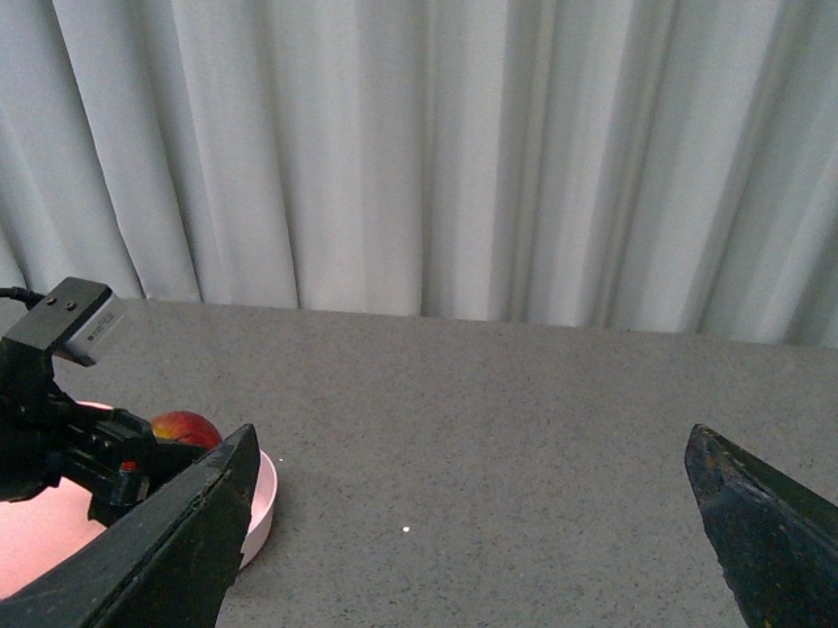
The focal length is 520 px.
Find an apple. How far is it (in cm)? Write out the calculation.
Pixel: (187, 427)
Edge pixels: (152, 420), (220, 436)
Apparent span = √((220 - 152)² + (436 - 420)²) = 70 px
Actual span ≈ 5.0 cm
Depth = focal length · actual span / apparent span = 520 · 5.0 / 70 = 37.1 cm
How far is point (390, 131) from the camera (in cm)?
59.8
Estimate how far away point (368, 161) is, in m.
0.617
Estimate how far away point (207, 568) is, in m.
0.080
